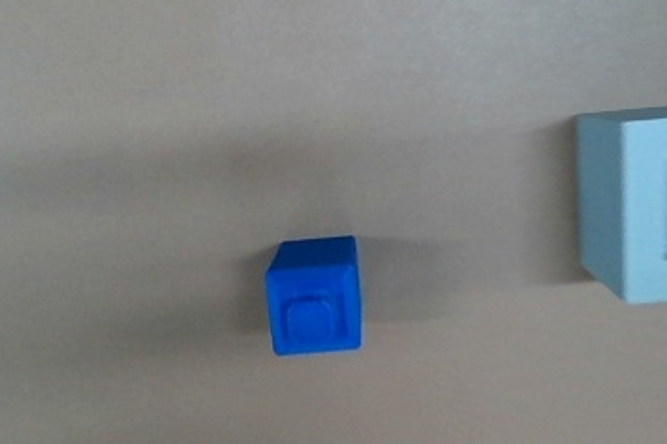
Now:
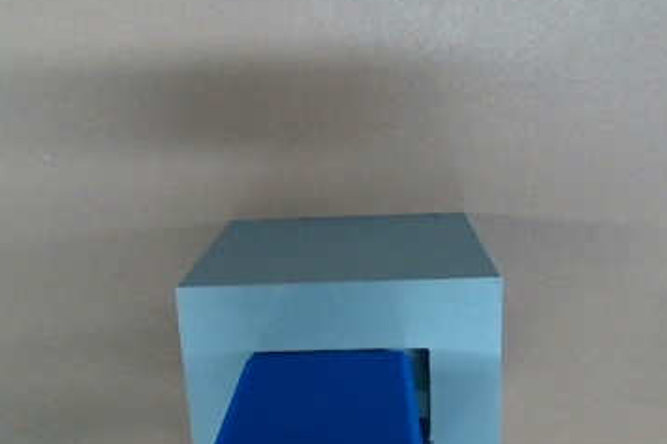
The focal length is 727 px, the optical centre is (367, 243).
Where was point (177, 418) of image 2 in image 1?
[534, 256]
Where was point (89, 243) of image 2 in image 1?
[484, 133]
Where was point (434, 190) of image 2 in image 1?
out of view
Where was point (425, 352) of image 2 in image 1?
out of view
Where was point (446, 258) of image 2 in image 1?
out of view
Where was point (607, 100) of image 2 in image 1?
out of view
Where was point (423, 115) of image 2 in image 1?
out of view
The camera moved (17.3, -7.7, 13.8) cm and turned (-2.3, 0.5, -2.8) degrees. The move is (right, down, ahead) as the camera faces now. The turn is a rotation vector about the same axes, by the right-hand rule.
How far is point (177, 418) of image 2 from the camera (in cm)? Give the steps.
In image 1: (534, 256)
Lens distortion: small
With the camera's turn undone = (534, 256) rotated by (2.3, -0.5, 2.8) degrees = (527, 235)
Shift in x = 527 − 177 = 350 px
Pixels from centre = 527 − 367 = 160 px
Depth = (focal length × move right − pixels from centre × move ahead) / shift = (727 × 17.3 − 160 × 13.8) / 350 = (12577.1 − 2208) / 350 = 10369.1 / 350 = 29.6 cm
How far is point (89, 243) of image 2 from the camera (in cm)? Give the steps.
In image 1: (484, 133)
Lens distortion: small
With the camera's turn undone = (484, 133) rotated by (2.3, -0.5, 2.8) degrees = (484, 109)
Shift in x = 484 − 89 = 395 px
Pixels from centre = 484 − 367 = 117 px
Depth = (focal length × move right − pixels from centre × move ahead) / shift = (727 × 17.3 − 117 × 13.8) / 395 = (12577.1 − 1614.6) / 395 = 10962.5 / 395 = 27.8 cm
